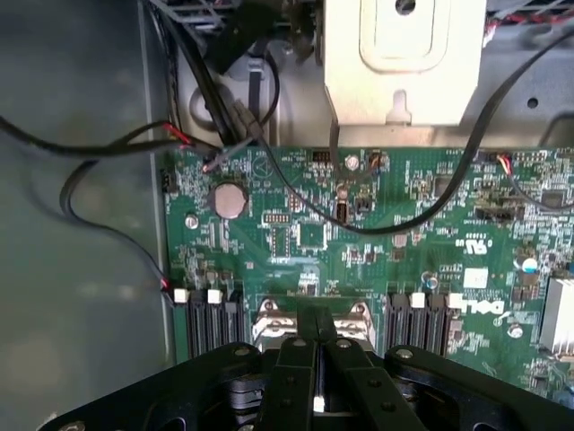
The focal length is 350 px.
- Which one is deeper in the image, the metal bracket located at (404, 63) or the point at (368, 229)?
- The point at (368, 229)
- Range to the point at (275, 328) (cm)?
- About 21.9 cm
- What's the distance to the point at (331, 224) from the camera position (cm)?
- About 20.9 cm
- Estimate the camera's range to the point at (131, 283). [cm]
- About 18.3 cm
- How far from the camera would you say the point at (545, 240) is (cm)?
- About 20.0 cm
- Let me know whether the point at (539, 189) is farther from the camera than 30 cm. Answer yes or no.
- No
